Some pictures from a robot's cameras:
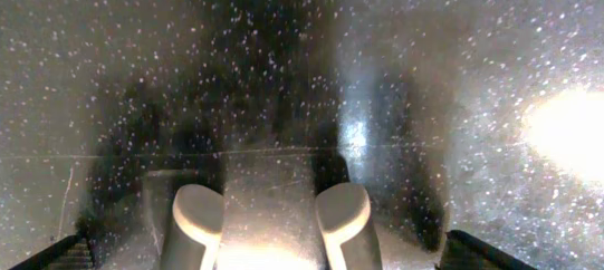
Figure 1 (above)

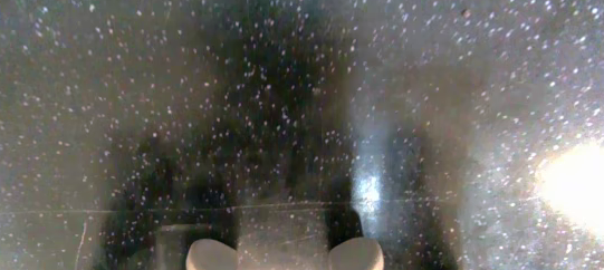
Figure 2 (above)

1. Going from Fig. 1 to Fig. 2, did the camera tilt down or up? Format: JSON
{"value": "up"}
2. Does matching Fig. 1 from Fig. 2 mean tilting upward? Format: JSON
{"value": "no"}
